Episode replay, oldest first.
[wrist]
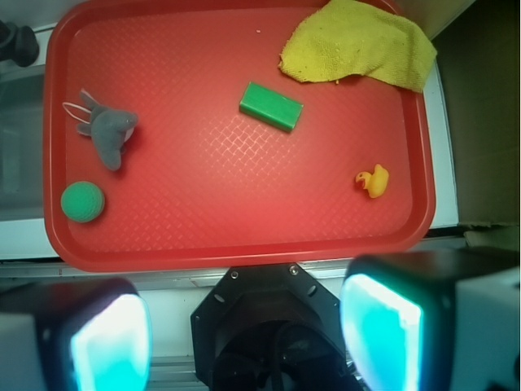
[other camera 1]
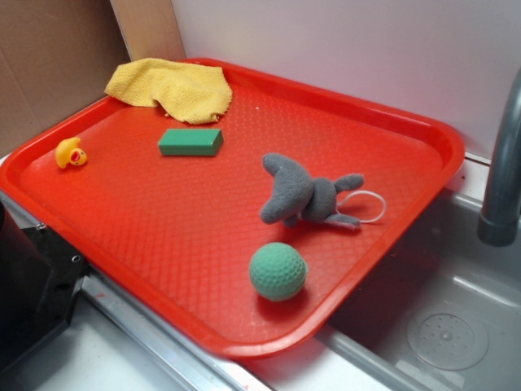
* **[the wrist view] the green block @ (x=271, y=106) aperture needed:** 31 millimeters.
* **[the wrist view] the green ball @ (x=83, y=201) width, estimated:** 39 millimeters.
